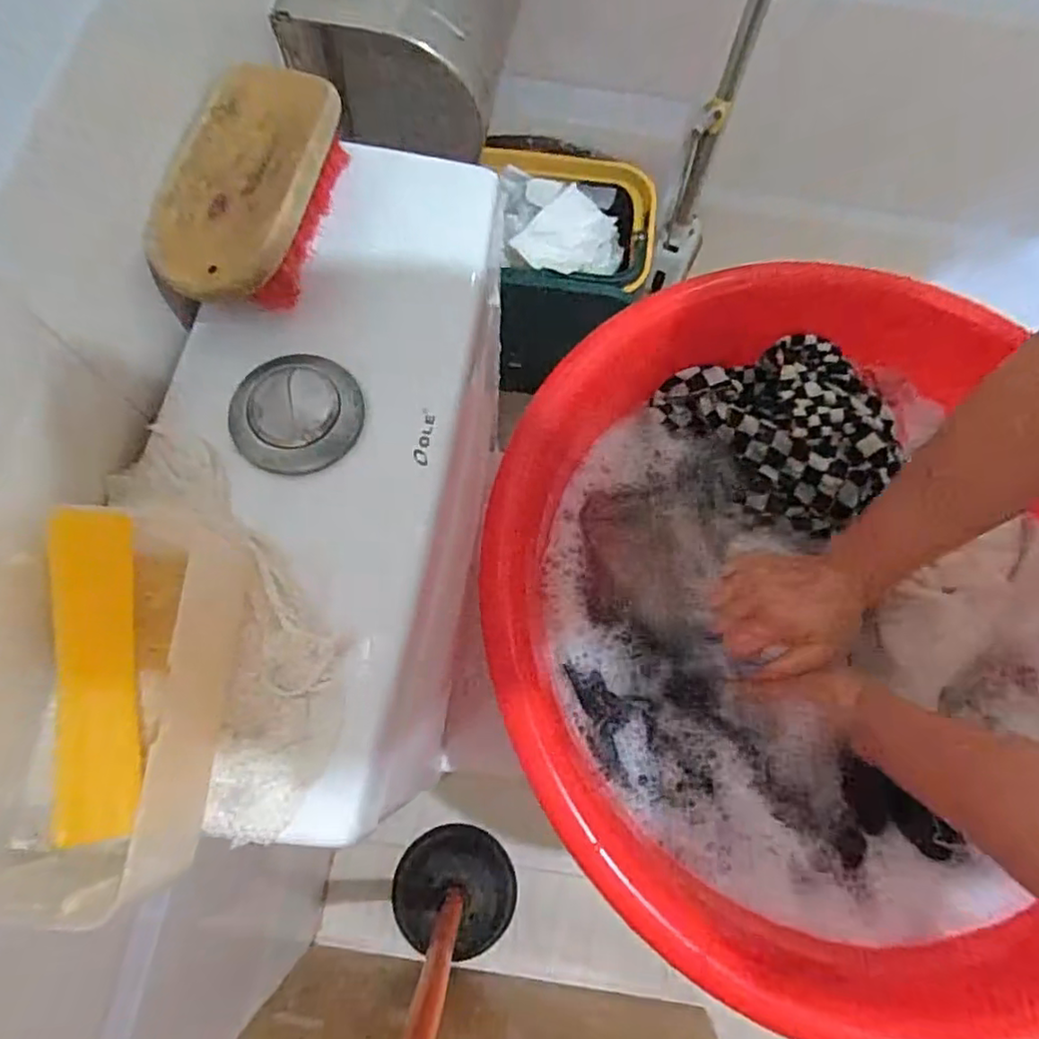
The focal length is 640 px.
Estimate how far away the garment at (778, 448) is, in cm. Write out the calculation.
Edge pixels: (690, 366), (844, 529)
Real span across the view: about 18.4 cm
Apparent span = sqrt((844 - 690)^2 + (529 - 366)^2) = 224 px
Distance from the camera = focal length * real span / apparent span = 640 * 18.4 / 224 = 52.6 cm
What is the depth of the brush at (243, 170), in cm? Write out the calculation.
Edge pixels: (286, 68), (205, 302)
Real span across the view: about 11.5 cm
Apparent span = sqrt((286 - 205)^2 + (302 - 68)^2) = 248 px
Distance from the camera = focal length * real span / apparent span = 640 * 11.5 / 248 = 29.7 cm
